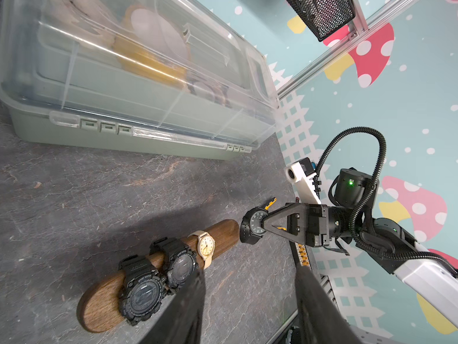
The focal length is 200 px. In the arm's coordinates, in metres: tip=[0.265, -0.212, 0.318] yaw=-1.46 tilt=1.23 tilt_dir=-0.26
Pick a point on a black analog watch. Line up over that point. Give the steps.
Black analog watch: at (253, 227)
Where the gripper would land: (114, 299)
Error right in the image ≈ 0.167 m
Error up in the image ≈ 0.104 m
Image right, in the arm's axes = (cos(yaw), sin(yaw)) = (cos(-1.46), sin(-1.46)) = (0.111, -0.994)
Image up, in the arm's axes = (-sin(yaw), cos(yaw)) = (0.994, 0.111)
Move = error right × image right + error up × image up = 0.167 × (0.111, -0.994) + 0.104 × (0.994, 0.111) = (0.122, -0.154) m
Goal = tip + move = (0.265, -0.212) + (0.122, -0.154) = (0.387, -0.366) m
Length of the move = √(0.122² + (-0.154)²) = 0.196 m
Lined up to begin with (within 0.02 m)? 0.196 ≥ 0.02, so no
